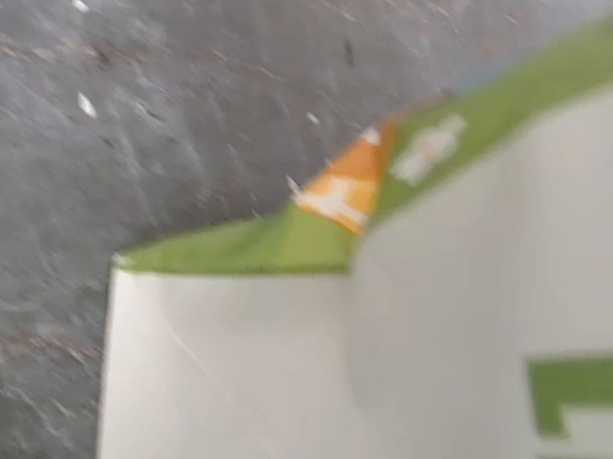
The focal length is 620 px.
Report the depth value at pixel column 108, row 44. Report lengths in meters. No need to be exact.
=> 0.15 m.
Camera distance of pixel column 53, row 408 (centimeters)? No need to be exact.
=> 12 cm.
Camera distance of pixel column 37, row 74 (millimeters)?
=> 129 mm.
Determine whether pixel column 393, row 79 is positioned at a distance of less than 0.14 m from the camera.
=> No.
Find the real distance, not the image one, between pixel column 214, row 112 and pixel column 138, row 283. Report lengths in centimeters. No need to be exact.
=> 6 cm.
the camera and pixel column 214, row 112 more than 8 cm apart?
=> Yes.
